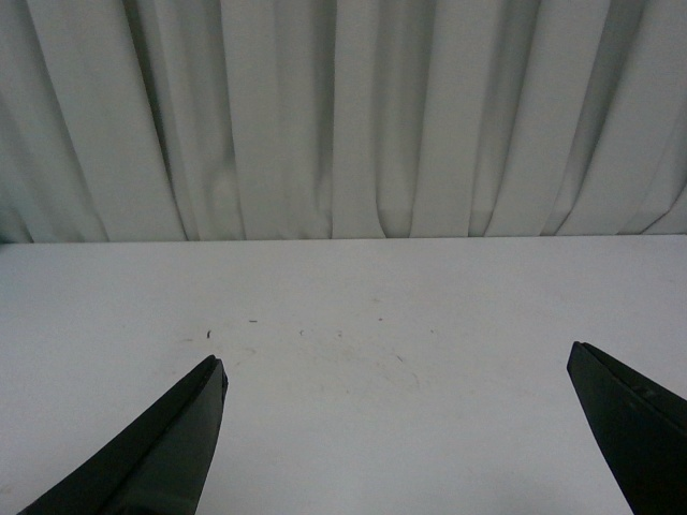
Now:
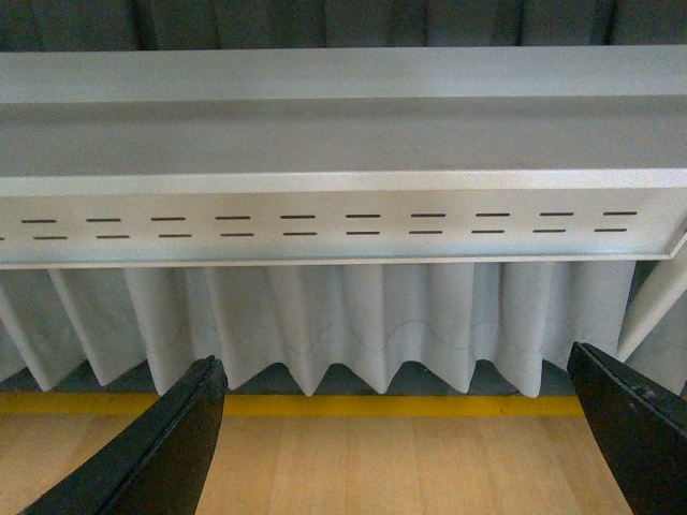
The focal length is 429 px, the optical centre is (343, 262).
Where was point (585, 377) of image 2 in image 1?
on the gripper
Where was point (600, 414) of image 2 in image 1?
on the gripper
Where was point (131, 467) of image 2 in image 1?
on the gripper
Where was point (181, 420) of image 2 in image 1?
on the gripper
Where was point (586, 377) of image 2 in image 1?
on the gripper
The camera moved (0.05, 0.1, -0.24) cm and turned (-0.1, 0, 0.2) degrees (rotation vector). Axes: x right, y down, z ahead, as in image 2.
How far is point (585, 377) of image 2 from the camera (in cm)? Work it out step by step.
Match in image 1: it moves with the camera, so can't triangulate
Depth: about 9.3 cm
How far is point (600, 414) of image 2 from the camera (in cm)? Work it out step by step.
Match in image 1: it moves with the camera, so can't triangulate
Depth: about 8.8 cm
